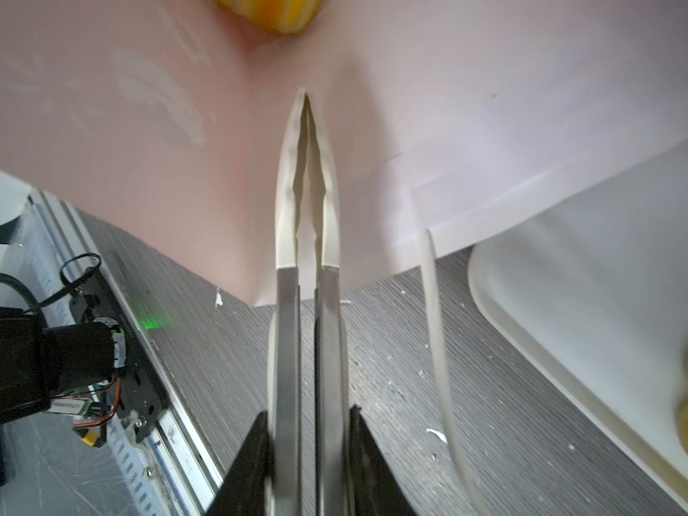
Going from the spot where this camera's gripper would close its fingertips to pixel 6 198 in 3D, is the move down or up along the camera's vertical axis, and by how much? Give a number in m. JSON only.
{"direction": "up", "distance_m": 0.138}

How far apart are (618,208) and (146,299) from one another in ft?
1.266

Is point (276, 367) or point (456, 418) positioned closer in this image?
point (276, 367)

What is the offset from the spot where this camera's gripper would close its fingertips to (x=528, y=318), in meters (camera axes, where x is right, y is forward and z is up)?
(0.115, 0.085, 0.019)

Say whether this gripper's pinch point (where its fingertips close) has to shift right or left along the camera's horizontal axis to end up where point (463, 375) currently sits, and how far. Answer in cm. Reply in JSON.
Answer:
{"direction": "right", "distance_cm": 8.5}

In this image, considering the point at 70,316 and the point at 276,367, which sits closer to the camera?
the point at 276,367

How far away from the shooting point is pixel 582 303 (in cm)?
17.0

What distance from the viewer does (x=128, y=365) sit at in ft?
0.940

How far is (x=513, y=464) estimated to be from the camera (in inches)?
7.06

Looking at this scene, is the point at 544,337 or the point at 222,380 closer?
the point at 544,337

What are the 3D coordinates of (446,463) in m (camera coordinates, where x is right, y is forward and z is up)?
(0.063, 0.191, -0.122)

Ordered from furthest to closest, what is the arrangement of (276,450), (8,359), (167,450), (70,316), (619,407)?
(70,316) > (167,450) > (8,359) > (619,407) > (276,450)

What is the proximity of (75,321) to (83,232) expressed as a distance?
0.109m

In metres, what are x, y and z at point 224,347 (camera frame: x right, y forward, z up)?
(-0.112, 0.257, -0.078)

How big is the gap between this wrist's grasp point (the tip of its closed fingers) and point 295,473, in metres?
0.022

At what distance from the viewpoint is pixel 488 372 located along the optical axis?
7.30 inches

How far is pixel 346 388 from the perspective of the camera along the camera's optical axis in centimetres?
8.0

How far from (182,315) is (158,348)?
5.1 centimetres

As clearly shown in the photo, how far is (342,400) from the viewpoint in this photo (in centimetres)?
7.8

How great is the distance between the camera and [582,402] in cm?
16.1

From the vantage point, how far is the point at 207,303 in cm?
26.7

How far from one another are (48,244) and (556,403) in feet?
1.921

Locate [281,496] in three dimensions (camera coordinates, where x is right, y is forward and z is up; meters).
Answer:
(-0.016, 0.069, -0.054)

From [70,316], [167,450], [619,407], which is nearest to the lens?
[619,407]

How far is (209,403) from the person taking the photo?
10.30 inches

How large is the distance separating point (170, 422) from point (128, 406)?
0.055m

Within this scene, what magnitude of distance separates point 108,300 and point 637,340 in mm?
440
